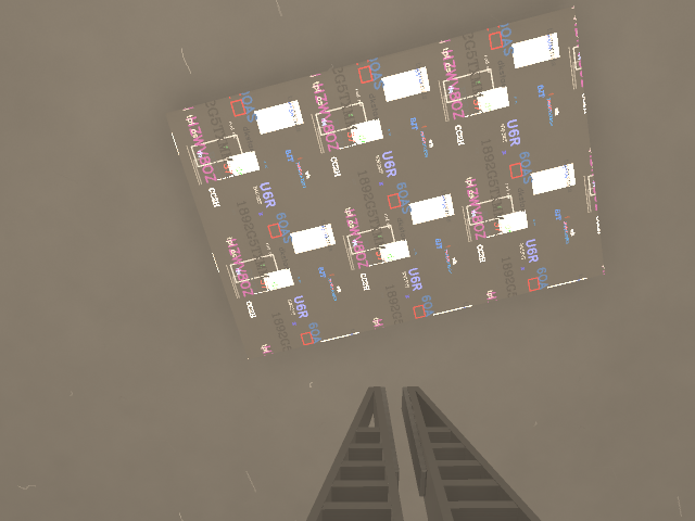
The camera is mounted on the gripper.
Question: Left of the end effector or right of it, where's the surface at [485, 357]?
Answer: right

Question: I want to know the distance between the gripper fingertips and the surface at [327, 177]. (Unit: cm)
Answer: approx. 21.5 centimeters

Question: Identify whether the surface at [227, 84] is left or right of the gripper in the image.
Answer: left

